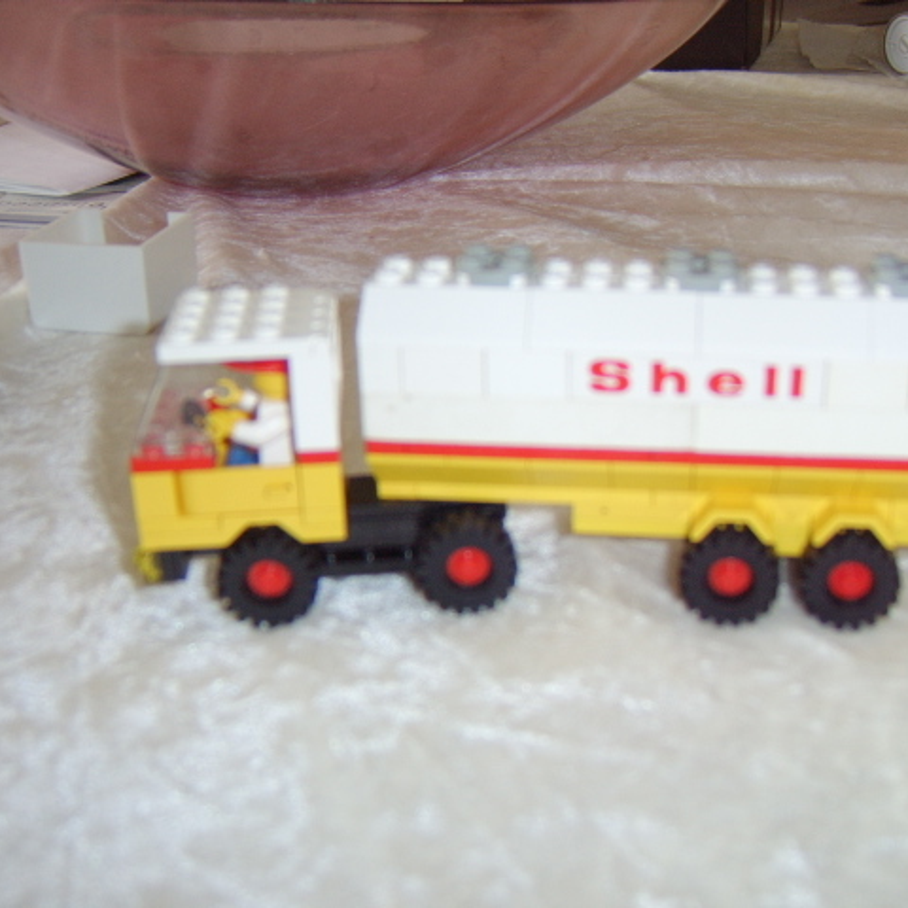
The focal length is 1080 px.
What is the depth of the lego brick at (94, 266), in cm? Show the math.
Edge pixels: (21, 271), (197, 271)
Actual size ≈ 6.9 cm
Size in the image = 197 − 21 = 176 px
Depth = focal length × actual size ÷ size in the image = 1080 × 6.9 ÷ 176 = 42.3 cm
